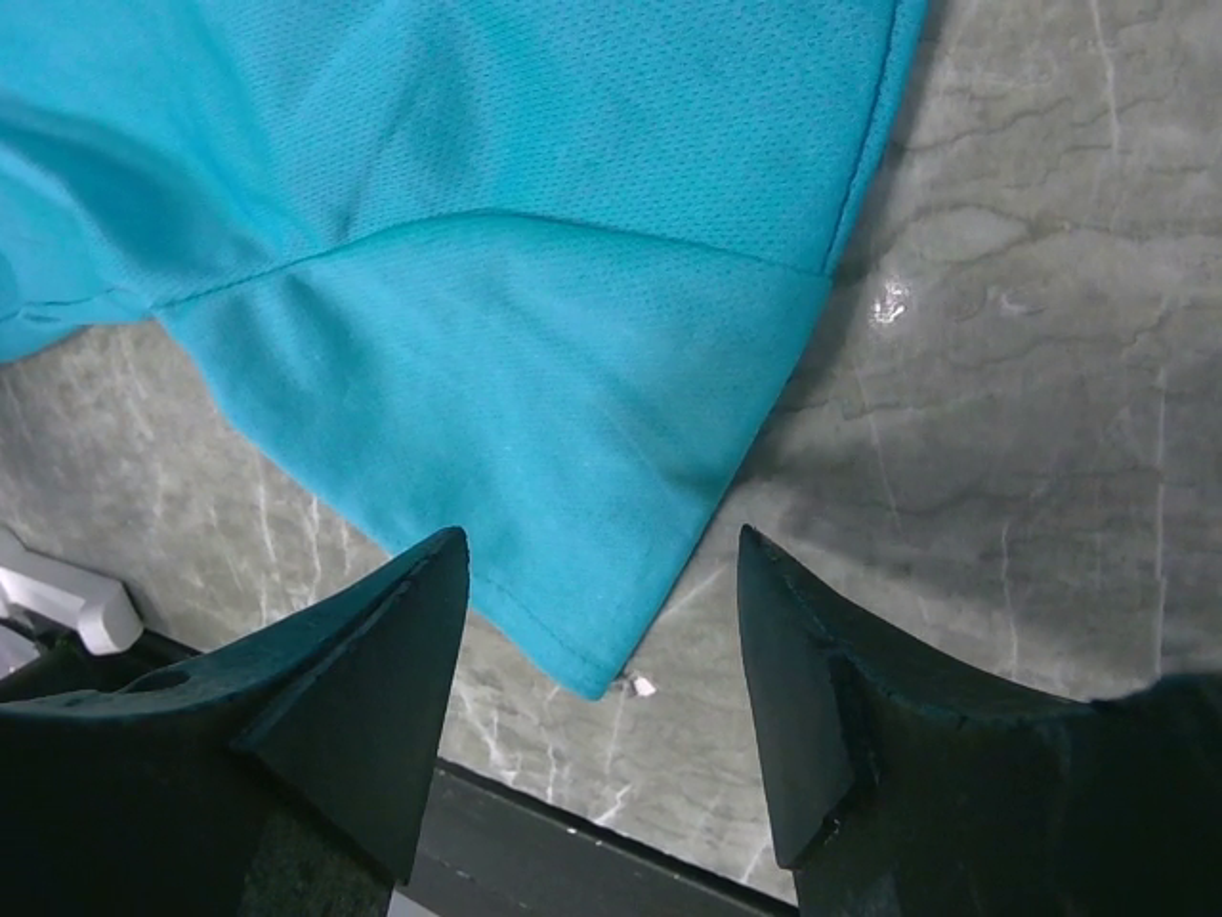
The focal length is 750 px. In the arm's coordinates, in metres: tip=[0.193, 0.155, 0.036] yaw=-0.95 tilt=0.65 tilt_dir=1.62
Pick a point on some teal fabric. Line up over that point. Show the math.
Teal fabric: at (489, 258)
Going straight down, the gripper lands at: (656, 496)
Gap right in the image ≈ -0.037 m
Gap up in the image ≈ 0.048 m
Image right, in the arm's axes = (cos(yaw), sin(yaw)) = (cos(-0.95), sin(-0.95)) = (0.582, -0.813)
Image up, in the arm's axes = (-sin(yaw), cos(yaw)) = (0.813, 0.582)
Move = gap right × image right + gap up × image up = -0.037 × (0.582, -0.813) + 0.048 × (0.813, 0.582) = (0.017, 0.058) m
Target = tip + move = (0.193, 0.155) + (0.017, 0.058) = (0.210, 0.213) m
Length of the move = √(0.017² + 0.058²) = 0.060 m
Lined up already (within 0.02 m)? 0.060 ≥ 0.02, so no
